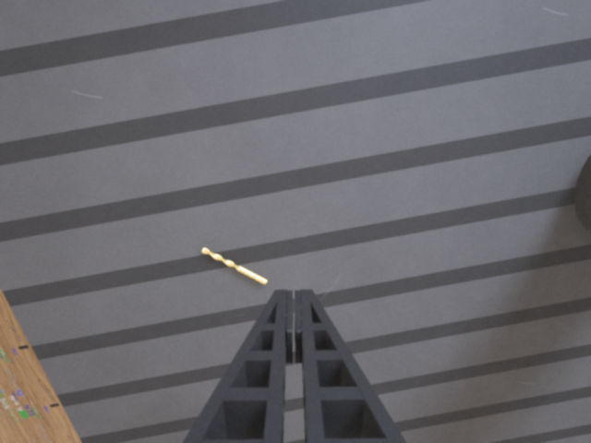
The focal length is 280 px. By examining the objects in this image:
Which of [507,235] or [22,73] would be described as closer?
[22,73]

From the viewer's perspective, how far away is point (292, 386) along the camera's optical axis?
23.5cm

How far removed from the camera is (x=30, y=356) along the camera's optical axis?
1097 mm

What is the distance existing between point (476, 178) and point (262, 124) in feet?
0.497

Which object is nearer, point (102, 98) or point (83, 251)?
point (102, 98)

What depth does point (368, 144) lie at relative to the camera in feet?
0.605

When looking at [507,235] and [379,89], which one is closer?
[379,89]

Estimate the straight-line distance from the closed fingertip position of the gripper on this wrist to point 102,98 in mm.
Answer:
170

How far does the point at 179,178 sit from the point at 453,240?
20.0 centimetres

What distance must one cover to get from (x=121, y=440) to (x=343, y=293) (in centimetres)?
23.3

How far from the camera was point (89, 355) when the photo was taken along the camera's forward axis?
8.53 inches

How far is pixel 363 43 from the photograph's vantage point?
16.8 cm

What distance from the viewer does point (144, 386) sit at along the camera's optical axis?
227mm

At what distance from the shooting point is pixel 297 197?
0.629 feet

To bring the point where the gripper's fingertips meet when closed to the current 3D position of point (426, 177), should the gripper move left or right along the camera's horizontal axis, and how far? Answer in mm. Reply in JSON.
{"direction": "right", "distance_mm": 91}

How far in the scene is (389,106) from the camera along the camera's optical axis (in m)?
0.179

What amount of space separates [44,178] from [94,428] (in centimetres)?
21.2

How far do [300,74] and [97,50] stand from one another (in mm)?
119

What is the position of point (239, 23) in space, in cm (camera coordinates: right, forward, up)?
(-3.2, 16.2, 11.5)

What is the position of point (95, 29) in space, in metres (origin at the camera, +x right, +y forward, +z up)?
(-0.114, 0.159, 0.109)

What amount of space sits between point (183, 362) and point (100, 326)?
0.068 metres

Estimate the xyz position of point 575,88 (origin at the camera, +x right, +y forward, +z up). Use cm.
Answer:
(18.3, 18.2, 8.7)

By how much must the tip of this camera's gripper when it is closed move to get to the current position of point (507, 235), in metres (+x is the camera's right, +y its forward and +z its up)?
(0.159, 0.105, 0.020)

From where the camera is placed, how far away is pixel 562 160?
194 mm
